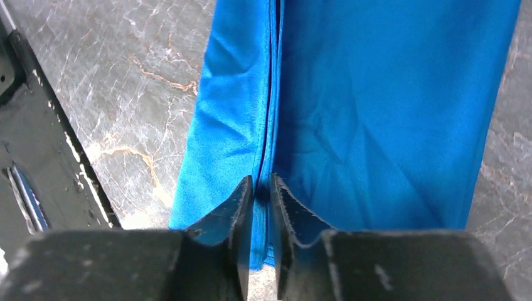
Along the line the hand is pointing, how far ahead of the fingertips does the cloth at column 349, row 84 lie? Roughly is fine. I'd say 2in.
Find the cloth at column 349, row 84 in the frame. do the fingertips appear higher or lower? The fingertips are lower in the frame.
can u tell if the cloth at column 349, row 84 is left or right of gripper Right, I think.
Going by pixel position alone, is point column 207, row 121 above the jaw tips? Yes.
